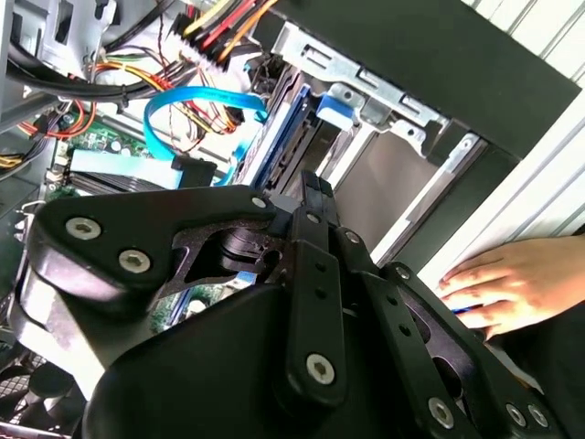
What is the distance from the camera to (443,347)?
0.10 meters

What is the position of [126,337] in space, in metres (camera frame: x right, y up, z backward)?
(-0.031, -0.023, -0.068)

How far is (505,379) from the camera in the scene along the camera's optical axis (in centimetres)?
9.2

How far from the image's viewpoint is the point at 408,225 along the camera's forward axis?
18.8 cm

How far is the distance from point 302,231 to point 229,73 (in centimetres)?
23.5

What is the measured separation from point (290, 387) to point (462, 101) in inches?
5.40

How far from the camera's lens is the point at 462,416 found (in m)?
0.07

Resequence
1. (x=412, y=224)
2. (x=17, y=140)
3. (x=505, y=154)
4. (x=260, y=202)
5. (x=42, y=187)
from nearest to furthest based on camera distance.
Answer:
(x=260, y=202) → (x=505, y=154) → (x=412, y=224) → (x=17, y=140) → (x=42, y=187)

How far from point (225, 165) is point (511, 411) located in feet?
0.98

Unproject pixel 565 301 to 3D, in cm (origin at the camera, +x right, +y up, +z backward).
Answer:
(28.2, -8.6, -36.8)

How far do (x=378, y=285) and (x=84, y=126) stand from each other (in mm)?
289

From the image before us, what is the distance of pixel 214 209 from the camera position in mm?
99

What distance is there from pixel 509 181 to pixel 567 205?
3.05 inches

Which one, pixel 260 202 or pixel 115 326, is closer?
pixel 115 326

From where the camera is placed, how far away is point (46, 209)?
0.07 meters

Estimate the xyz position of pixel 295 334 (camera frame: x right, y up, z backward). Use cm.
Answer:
(0.1, -2.2, -6.9)

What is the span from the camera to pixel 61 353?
72 mm

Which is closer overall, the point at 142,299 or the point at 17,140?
the point at 142,299

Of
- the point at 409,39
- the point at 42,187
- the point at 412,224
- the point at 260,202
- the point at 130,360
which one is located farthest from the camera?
the point at 42,187

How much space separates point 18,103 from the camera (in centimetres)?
23.9

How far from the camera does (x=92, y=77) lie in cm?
24.6

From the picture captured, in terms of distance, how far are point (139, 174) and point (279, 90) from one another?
0.454 ft
